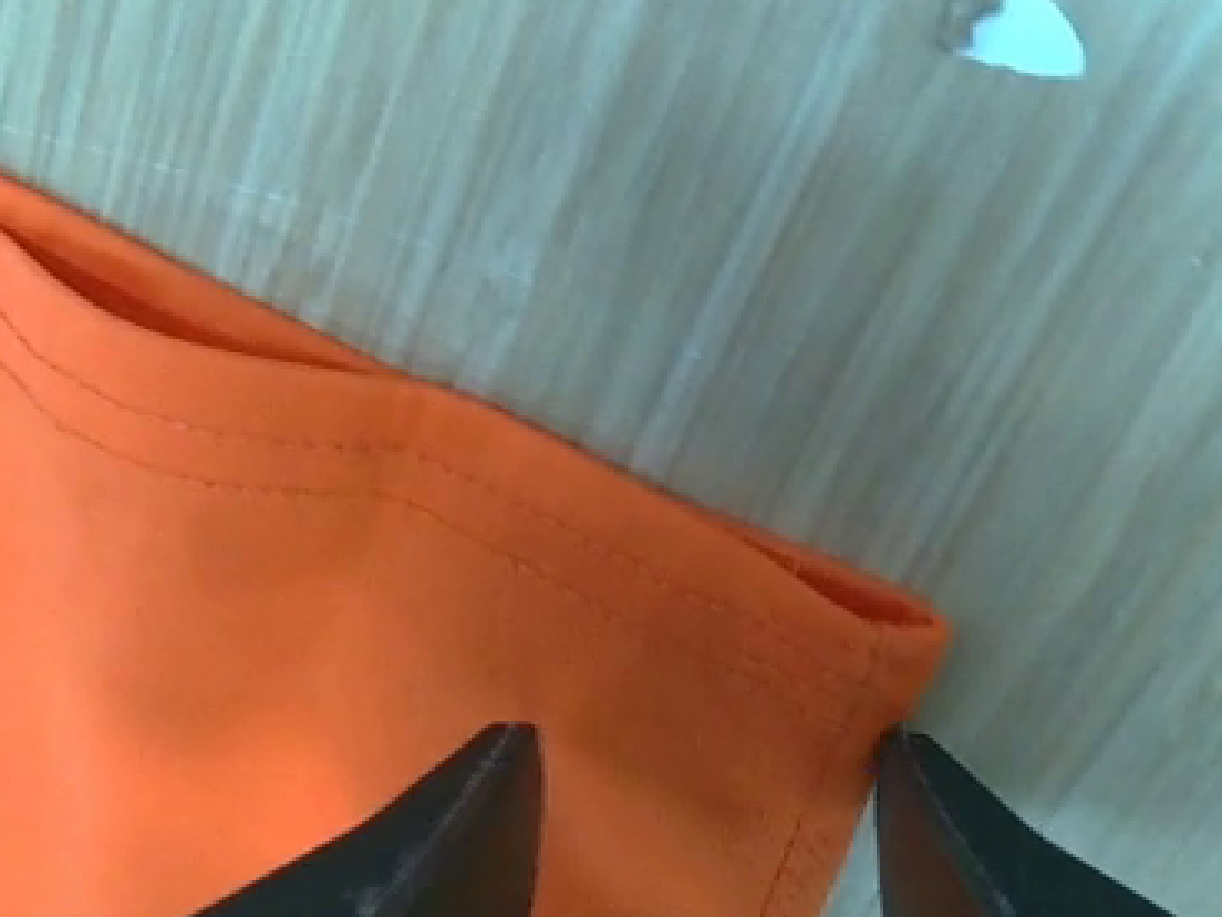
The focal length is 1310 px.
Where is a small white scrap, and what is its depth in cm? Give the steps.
Pixel: (1027, 34)
Edges: (985, 11), (1084, 64)
Span in the image = √((1084 − 985)² + (64 − 11)²) = 112 px
True span ≈ 1.1 cm
Depth = focal length × true span / span in the image = 1310 × 1.1 / 112 = 12.9 cm
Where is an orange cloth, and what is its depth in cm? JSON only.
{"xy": [81, 583], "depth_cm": 17.3}
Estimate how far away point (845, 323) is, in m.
0.14
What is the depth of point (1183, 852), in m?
0.15
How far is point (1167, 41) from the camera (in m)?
0.12
